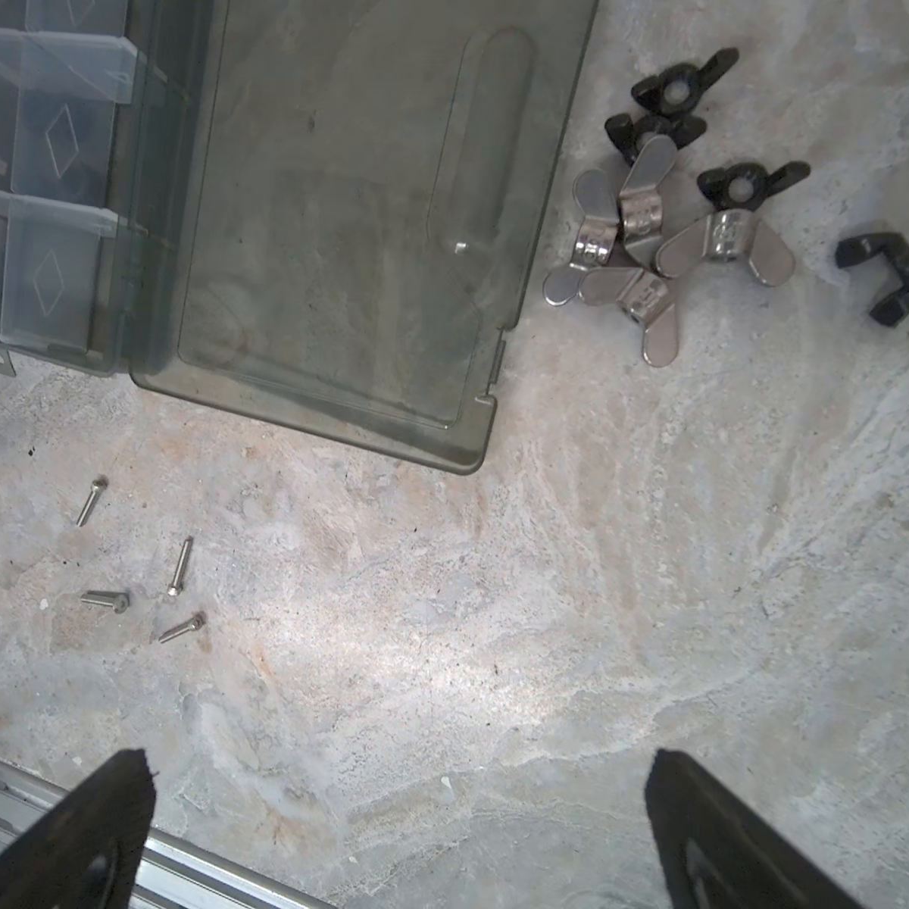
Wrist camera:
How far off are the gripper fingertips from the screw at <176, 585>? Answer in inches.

11.1 in

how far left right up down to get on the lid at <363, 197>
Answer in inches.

left: 0.6 in / up: 3.6 in

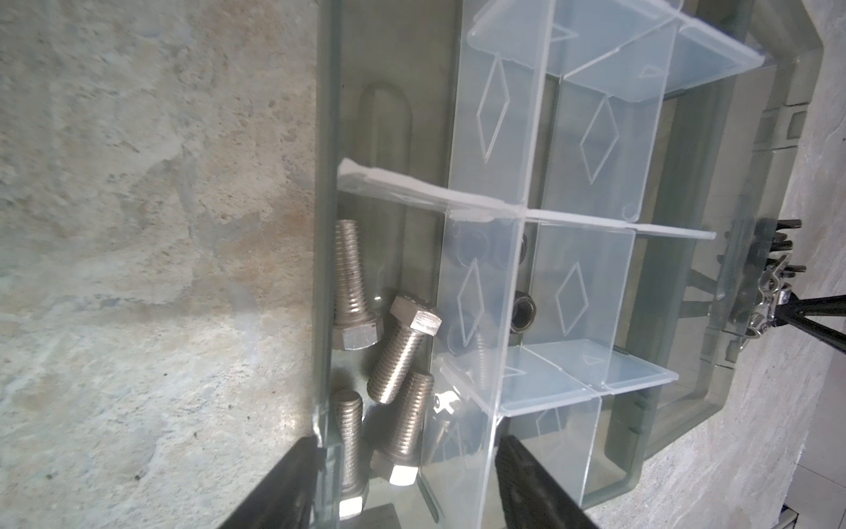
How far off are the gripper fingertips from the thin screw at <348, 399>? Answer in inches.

2.1 in

